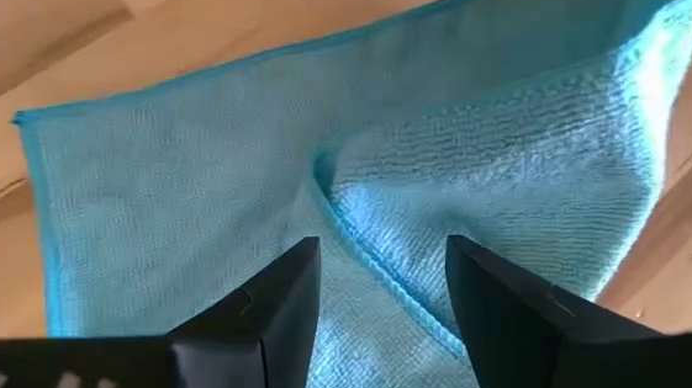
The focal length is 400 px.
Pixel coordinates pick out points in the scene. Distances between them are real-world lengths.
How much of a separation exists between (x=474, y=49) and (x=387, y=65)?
4.3 cm

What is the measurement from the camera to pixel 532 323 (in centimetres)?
6.6

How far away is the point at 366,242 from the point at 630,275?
10.9cm

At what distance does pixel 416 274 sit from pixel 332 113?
3.13 inches

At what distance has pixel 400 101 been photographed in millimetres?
184

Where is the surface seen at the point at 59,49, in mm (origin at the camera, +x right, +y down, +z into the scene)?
(-136, -69, 187)

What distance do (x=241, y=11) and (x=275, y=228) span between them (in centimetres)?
11.2

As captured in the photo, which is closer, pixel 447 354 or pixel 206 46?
pixel 447 354

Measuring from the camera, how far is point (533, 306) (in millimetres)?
67

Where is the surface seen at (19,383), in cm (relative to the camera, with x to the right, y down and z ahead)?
(-3.0, 1.7, 3.6)

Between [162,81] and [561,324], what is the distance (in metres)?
0.185

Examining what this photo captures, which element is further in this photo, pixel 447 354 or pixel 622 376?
pixel 447 354

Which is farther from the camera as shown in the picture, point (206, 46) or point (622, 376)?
point (206, 46)

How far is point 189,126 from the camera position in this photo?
17.8 centimetres

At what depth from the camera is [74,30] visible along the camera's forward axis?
0.191 meters

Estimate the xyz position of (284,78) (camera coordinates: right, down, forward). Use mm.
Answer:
(-29, -54, 186)

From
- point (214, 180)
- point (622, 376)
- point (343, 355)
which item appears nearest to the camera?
point (622, 376)

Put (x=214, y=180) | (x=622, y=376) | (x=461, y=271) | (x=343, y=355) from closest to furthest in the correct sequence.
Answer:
1. (x=622, y=376)
2. (x=461, y=271)
3. (x=343, y=355)
4. (x=214, y=180)

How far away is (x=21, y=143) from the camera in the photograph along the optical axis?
0.569 feet

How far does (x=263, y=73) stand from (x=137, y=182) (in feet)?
0.243

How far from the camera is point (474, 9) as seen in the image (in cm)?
19.7

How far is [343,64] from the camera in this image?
188mm

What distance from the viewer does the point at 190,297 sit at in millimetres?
157
